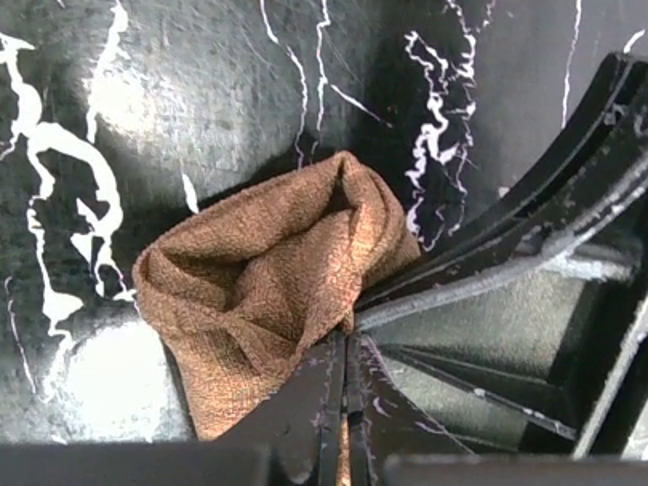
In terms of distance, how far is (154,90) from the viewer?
5.58 inches

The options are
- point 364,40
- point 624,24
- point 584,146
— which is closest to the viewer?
point 584,146

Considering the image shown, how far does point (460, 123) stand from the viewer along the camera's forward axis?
184 millimetres

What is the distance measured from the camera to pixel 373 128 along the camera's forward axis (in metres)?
0.171

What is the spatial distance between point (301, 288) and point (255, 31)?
61 mm

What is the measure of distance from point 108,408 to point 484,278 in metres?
0.101

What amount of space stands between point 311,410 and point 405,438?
0.66 inches

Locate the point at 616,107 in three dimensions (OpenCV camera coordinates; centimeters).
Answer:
(6.5, -3.0, 13.6)

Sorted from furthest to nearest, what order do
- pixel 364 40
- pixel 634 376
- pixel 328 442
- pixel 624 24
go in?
1. pixel 624 24
2. pixel 364 40
3. pixel 634 376
4. pixel 328 442

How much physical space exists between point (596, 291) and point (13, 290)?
0.125 meters

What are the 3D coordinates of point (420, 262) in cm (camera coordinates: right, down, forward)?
(2.3, 0.5, 15.0)

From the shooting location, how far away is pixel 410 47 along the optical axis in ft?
0.552

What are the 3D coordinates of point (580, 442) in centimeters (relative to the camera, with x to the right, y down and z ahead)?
(5.3, 4.1, 12.5)

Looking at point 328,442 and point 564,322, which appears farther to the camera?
point 564,322

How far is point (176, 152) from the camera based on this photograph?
148 mm

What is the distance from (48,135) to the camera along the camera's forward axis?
0.135 m

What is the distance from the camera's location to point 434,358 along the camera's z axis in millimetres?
137

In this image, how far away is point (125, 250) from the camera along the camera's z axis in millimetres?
150

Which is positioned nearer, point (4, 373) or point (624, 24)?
point (4, 373)

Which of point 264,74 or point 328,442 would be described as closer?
point 328,442

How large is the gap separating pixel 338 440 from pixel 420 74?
118 millimetres

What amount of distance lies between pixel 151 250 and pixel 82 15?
5.1 cm

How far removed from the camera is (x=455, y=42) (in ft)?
0.571
